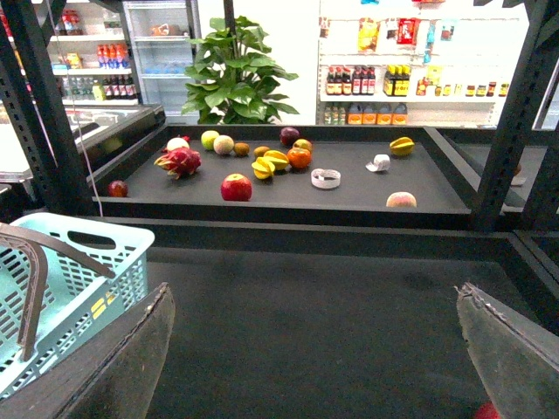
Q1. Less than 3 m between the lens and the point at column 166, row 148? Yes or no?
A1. Yes

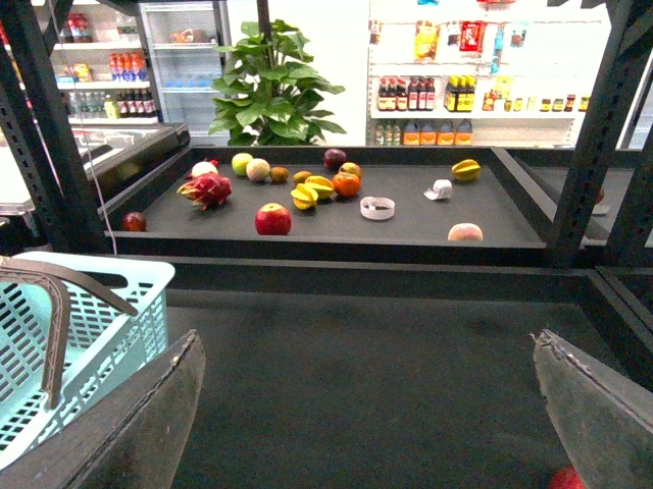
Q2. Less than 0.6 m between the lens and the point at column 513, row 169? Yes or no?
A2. No

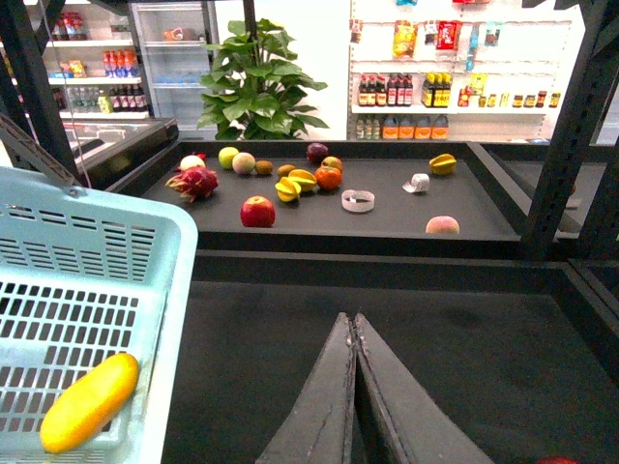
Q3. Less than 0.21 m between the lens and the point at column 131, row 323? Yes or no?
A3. No

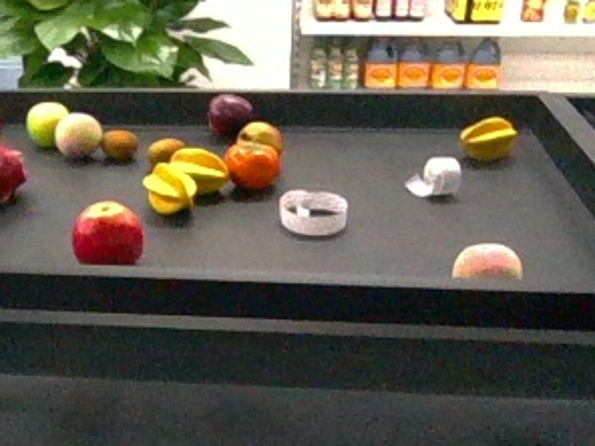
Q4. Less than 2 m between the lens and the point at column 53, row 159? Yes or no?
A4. Yes

